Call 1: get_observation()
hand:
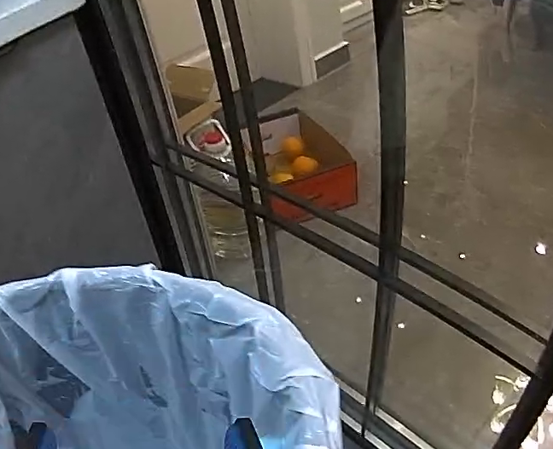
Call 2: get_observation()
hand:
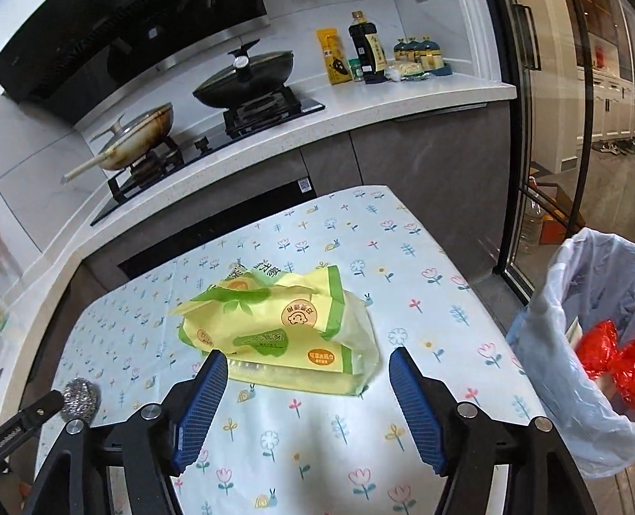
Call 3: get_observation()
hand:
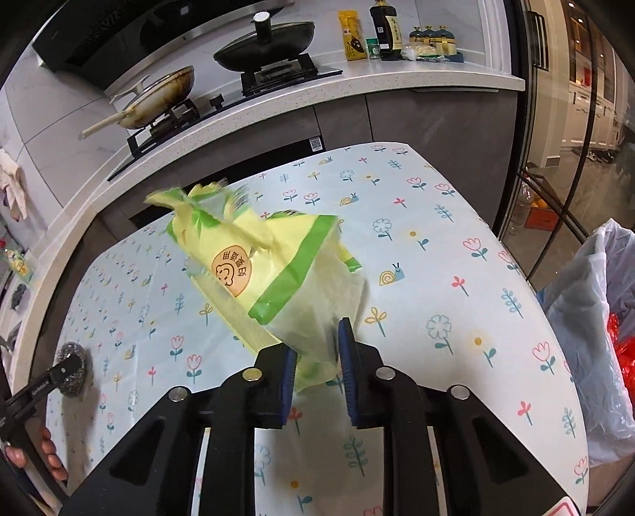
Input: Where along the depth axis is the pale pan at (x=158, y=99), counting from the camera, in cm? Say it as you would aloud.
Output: forty-nine centimetres
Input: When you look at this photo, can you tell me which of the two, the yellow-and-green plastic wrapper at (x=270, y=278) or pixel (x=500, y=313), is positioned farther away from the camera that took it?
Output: pixel (x=500, y=313)
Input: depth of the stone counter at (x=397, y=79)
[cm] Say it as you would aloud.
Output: forty-one centimetres
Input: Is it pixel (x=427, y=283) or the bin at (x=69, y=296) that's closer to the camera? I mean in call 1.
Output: the bin at (x=69, y=296)
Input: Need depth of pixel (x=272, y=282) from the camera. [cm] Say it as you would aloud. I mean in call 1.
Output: ninety-four centimetres
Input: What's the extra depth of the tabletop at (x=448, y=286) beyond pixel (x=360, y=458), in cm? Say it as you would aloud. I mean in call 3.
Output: five centimetres
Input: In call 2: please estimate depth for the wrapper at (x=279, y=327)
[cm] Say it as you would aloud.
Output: eighteen centimetres
